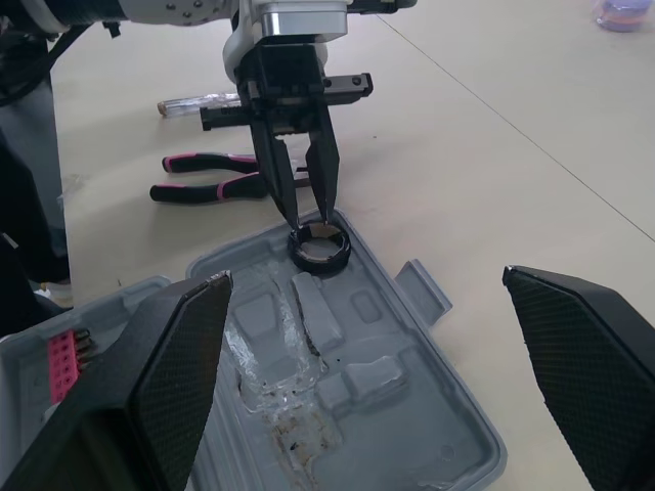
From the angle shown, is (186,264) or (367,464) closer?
(367,464)

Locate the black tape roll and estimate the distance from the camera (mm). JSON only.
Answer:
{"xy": [318, 249], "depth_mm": 295}

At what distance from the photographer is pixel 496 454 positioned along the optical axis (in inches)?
7.96

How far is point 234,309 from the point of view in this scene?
0.271 metres

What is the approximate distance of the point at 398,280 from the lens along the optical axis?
10.50 inches

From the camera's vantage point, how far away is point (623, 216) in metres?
0.313

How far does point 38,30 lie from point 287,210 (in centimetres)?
19.5

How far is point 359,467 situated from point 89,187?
1.076 ft

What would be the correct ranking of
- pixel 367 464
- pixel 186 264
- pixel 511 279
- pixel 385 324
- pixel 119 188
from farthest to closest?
pixel 119 188
pixel 186 264
pixel 385 324
pixel 367 464
pixel 511 279

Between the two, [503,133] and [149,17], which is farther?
[503,133]

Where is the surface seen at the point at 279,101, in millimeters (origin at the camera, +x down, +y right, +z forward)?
(-86, -28, 239)

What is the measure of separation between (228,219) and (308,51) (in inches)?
6.00

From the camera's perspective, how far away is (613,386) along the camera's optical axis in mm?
64

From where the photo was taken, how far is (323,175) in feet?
0.820

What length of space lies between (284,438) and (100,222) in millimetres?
242

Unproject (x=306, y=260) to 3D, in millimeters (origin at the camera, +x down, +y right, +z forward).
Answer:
(9, -15, 275)

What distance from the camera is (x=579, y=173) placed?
1.128 feet

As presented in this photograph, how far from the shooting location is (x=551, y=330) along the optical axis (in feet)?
0.269
